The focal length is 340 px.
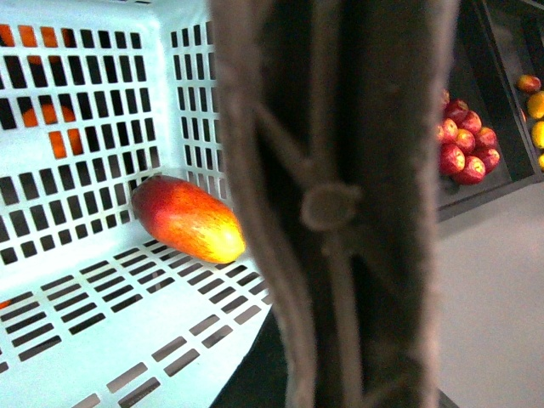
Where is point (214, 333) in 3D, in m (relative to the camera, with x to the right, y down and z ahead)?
(-0.039, 0.085, 0.232)

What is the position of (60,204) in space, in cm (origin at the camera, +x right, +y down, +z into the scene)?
(-17.6, -0.4, 28.1)

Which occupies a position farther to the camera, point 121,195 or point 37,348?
point 121,195

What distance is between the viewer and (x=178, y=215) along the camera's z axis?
276 mm

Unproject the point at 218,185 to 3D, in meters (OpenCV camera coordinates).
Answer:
(-0.047, -0.021, 0.303)

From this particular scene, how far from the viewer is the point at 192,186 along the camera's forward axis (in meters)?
0.295

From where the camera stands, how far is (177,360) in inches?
8.46

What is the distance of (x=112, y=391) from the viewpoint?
0.645 feet

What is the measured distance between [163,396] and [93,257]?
158mm

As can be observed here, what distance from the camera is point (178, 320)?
0.242m

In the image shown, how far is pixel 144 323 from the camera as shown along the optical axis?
0.240 metres

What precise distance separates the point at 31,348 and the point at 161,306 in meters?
0.084

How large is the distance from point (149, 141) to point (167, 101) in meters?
0.041

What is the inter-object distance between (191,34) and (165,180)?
0.400ft

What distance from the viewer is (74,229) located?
29.0cm

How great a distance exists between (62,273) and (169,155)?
13.9 centimetres

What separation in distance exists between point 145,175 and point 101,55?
0.345ft

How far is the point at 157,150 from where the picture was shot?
32.3cm

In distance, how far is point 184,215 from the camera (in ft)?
0.905
